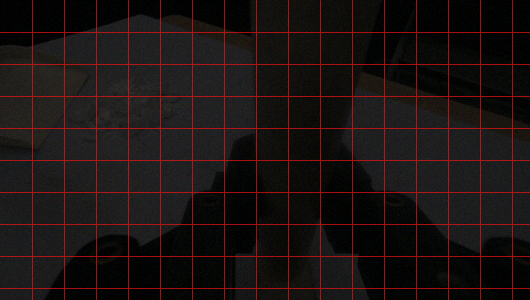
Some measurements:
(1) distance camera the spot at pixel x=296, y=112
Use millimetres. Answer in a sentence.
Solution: The z-distance from the camera to the spot at pixel x=296, y=112 is 65 mm.
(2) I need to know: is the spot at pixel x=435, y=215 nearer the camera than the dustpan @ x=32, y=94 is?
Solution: yep
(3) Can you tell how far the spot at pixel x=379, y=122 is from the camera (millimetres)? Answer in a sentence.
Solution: From the lens, the spot at pixel x=379, y=122 is about 370 mm away.
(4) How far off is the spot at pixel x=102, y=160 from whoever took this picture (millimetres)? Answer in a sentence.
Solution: Along the camera's viewing axis, the spot at pixel x=102, y=160 is 295 mm out.
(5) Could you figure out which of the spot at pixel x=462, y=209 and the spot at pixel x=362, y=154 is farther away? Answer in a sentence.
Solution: Between the spot at pixel x=362, y=154 and the spot at pixel x=462, y=209, the one that lies farther from the camera is the spot at pixel x=362, y=154.
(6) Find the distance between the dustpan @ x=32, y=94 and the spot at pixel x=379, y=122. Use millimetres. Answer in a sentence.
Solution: The real-world distance between the dustpan @ x=32, y=94 and the spot at pixel x=379, y=122 is approximately 481 mm.
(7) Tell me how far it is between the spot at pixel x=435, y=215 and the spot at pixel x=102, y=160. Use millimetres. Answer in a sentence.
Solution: The spot at pixel x=435, y=215 and the spot at pixel x=102, y=160 are 350 mm apart.
